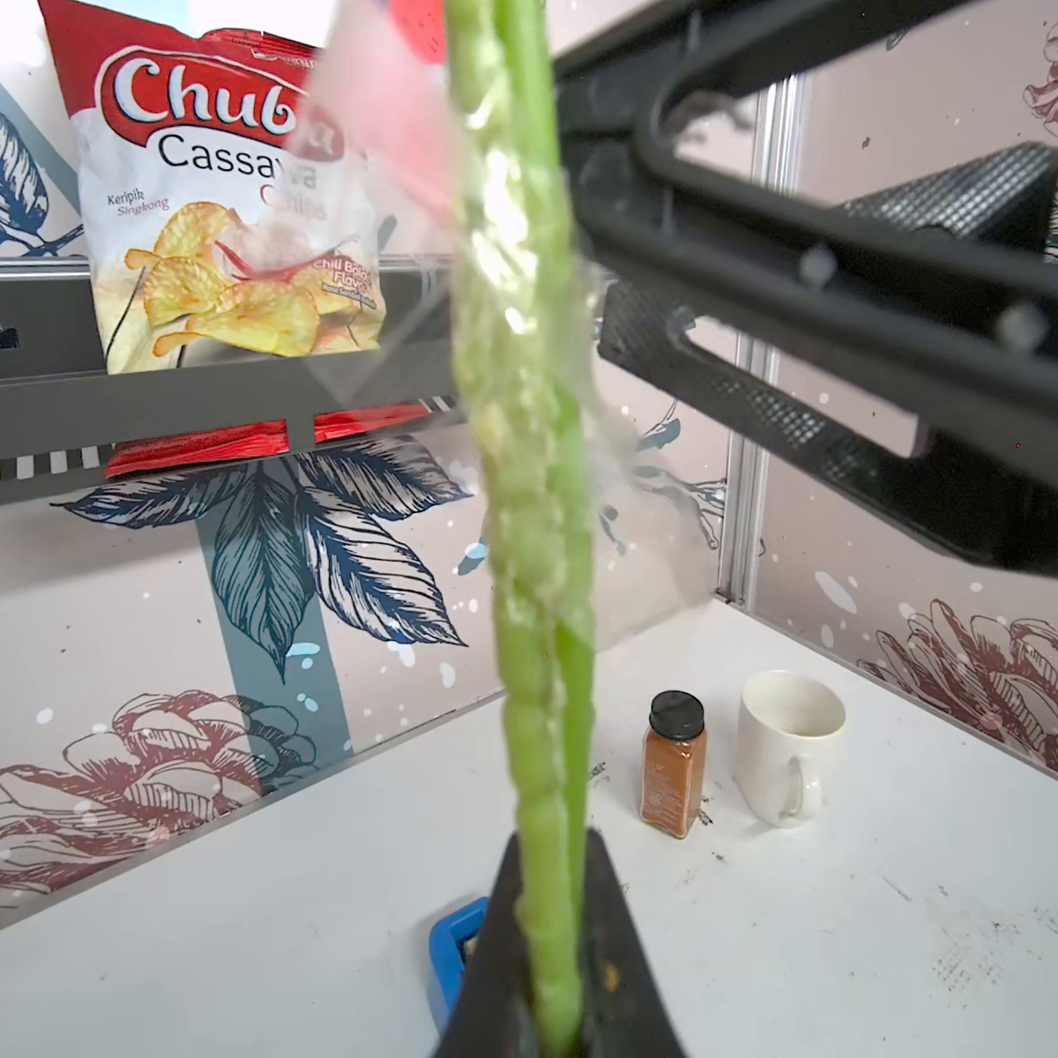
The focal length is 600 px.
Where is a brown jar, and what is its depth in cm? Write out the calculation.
Pixel: (674, 743)
Opposite edges: (668, 832), (679, 691)
Size in the image = √((679 − 668)² + (832 − 691)²) = 141 px
Real size ≈ 11.4 cm
Depth = focal length × real size ÷ size in the image = 600 × 11.4 ÷ 141 = 48.5 cm
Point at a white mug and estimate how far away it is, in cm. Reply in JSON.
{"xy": [769, 729], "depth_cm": 46.1}
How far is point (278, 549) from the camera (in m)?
0.533
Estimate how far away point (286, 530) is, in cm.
53.3
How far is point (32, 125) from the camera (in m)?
0.374
